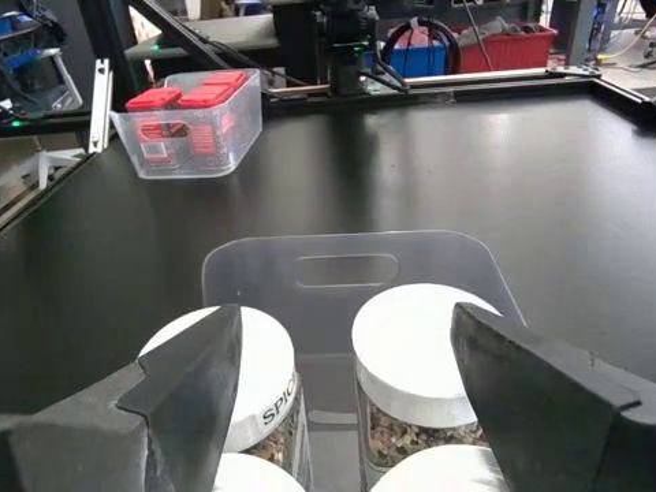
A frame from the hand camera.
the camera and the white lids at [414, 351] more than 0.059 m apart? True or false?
True
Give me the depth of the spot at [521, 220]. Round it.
0.37 m or so.
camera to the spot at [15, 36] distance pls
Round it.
0.81 m.
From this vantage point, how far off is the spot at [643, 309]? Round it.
The camera is 0.28 m from the spot at [643, 309].
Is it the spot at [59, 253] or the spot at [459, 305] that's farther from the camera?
The spot at [59, 253] is farther.
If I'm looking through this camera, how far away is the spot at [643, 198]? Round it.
Maybe 0.39 m.
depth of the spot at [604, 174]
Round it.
About 0.43 m from the camera.
